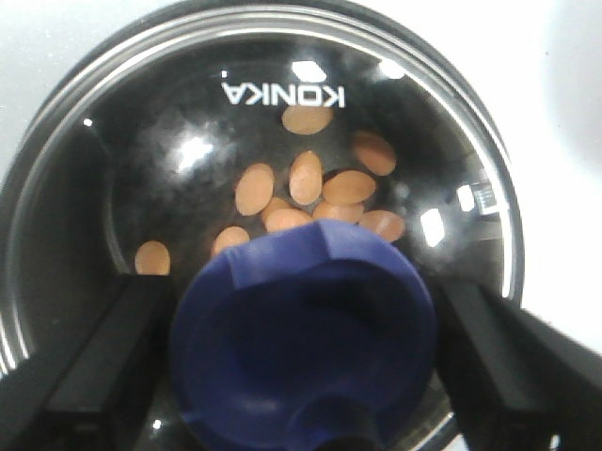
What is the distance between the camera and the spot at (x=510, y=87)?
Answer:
About 25 cm.
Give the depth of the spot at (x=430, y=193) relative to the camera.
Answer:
About 19 cm.
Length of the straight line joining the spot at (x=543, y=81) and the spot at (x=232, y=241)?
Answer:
About 19 cm.
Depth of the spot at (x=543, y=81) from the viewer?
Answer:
About 25 cm.
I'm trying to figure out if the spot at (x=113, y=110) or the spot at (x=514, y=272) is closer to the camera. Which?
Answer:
The spot at (x=113, y=110).
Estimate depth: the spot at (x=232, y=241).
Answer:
About 23 cm.
